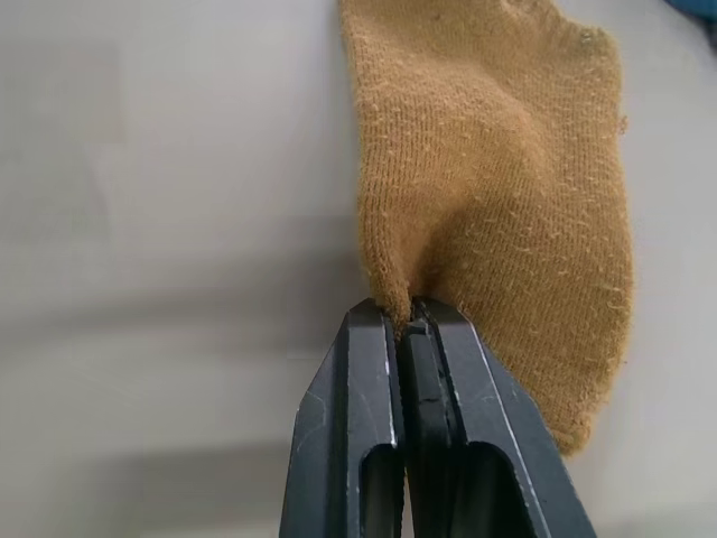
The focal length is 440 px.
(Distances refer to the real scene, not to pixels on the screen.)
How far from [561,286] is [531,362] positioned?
0.061 ft

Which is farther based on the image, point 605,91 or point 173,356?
point 605,91

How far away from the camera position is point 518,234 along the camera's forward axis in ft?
0.326

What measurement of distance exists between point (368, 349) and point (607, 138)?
0.307 ft

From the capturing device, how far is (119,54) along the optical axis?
101 millimetres

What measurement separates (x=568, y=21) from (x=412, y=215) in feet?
0.291

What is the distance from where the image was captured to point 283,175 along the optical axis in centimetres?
10.5

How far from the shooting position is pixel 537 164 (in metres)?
0.107

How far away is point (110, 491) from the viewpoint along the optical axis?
8.2 cm

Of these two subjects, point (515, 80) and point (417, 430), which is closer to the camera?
point (417, 430)

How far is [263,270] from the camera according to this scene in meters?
0.098

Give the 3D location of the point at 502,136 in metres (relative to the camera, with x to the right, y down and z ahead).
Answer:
(0.036, -0.032, 0.105)

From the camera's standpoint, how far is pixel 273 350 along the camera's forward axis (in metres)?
0.095

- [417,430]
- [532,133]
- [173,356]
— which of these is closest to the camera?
[417,430]

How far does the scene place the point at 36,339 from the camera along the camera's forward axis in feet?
0.282

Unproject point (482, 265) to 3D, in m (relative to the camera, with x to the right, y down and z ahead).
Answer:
(0.029, -0.001, 0.098)

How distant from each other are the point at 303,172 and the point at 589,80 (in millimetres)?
85

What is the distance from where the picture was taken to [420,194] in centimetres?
9.1

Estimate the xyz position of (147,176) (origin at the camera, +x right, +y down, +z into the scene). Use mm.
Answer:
(-45, -21, 97)

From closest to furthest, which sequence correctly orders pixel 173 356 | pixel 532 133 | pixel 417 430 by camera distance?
pixel 417 430 < pixel 173 356 < pixel 532 133

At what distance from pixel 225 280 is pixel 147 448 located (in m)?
0.036

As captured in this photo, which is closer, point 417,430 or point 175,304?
point 417,430
